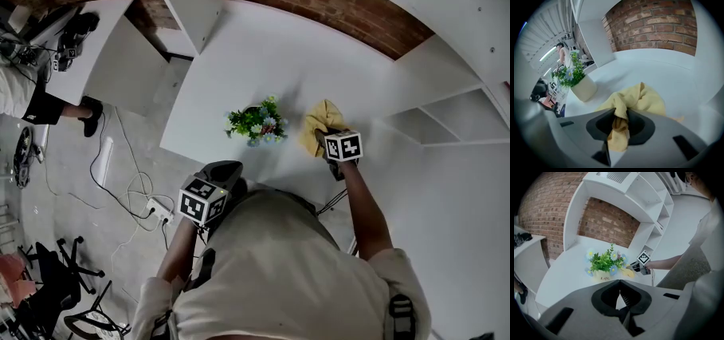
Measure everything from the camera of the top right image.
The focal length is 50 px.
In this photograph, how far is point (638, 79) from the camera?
194 millimetres

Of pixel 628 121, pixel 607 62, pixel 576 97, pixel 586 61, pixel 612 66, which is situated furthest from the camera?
pixel 586 61

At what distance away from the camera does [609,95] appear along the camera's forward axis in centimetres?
17.4

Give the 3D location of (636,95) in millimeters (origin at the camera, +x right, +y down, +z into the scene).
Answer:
(39, 30, 120)

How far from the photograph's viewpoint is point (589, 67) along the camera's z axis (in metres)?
0.891

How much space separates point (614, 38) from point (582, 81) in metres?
0.595

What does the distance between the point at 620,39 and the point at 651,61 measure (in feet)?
1.318

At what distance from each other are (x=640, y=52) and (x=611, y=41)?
17.74 inches

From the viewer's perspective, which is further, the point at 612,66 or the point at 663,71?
the point at 612,66

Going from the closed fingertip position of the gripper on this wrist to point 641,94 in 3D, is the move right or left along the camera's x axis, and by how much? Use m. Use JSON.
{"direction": "right", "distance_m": 0.063}

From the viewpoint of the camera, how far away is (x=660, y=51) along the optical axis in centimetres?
21.7

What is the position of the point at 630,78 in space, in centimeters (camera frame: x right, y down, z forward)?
(4.4, -2.3, 21.3)

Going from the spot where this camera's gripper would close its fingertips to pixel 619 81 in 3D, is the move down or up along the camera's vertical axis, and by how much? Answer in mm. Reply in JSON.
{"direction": "up", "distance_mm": 64}

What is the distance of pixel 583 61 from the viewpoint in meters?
1.088

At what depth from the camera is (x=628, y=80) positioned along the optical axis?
205 mm

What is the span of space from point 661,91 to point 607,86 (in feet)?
0.662

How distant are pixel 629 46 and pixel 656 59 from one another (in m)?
0.290

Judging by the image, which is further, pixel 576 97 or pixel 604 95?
pixel 576 97

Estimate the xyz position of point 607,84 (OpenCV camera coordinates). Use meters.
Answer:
(-0.061, 0.006, 0.225)

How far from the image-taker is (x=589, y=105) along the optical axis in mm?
162

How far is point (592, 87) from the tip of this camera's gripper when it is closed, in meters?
0.142

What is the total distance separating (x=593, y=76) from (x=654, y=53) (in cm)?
47.1

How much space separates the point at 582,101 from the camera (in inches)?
7.24

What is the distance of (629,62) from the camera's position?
1.196 ft

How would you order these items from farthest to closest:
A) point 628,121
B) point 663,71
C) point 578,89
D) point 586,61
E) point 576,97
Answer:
point 586,61 > point 576,97 > point 663,71 > point 578,89 > point 628,121

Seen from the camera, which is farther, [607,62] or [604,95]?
[607,62]

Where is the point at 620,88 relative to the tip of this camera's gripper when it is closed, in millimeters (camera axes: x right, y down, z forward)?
(7, -35, 77)
